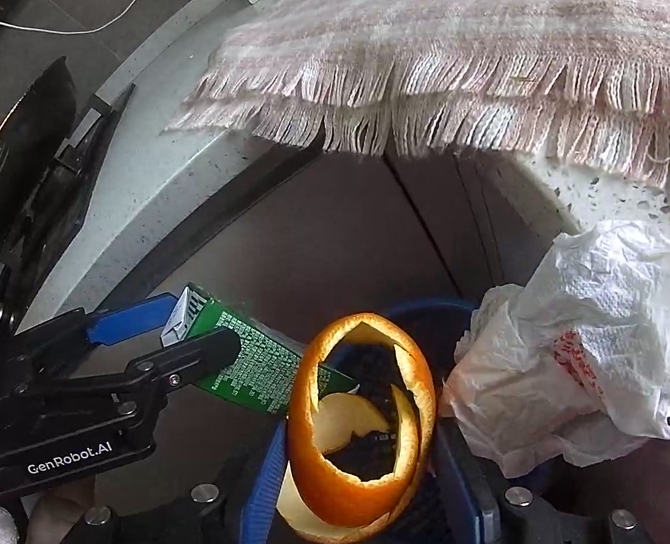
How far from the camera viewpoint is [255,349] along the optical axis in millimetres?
173

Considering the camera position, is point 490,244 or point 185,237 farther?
point 490,244

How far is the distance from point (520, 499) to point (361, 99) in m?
0.172

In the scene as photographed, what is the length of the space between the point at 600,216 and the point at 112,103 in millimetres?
775

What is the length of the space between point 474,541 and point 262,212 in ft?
0.871

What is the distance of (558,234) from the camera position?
9.5 cm

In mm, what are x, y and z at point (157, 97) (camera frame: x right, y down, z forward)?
(-204, -208, 365)

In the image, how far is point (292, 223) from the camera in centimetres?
30.5

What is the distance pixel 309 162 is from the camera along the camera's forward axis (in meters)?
0.265

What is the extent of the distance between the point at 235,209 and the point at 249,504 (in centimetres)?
23.5

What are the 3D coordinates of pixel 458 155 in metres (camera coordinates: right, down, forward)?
(0.040, -0.039, 0.115)

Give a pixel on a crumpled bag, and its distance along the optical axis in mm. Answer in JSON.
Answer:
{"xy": [595, 341], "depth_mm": 73}

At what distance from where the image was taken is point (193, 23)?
55.9cm

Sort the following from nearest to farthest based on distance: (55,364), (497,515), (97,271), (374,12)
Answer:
(497,515), (55,364), (374,12), (97,271)

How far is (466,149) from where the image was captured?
0.374ft

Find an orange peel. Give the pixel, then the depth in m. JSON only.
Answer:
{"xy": [362, 426], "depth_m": 0.116}

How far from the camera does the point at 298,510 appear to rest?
104 mm

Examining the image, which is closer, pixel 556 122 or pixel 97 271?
pixel 556 122

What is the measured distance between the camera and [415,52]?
0.473ft
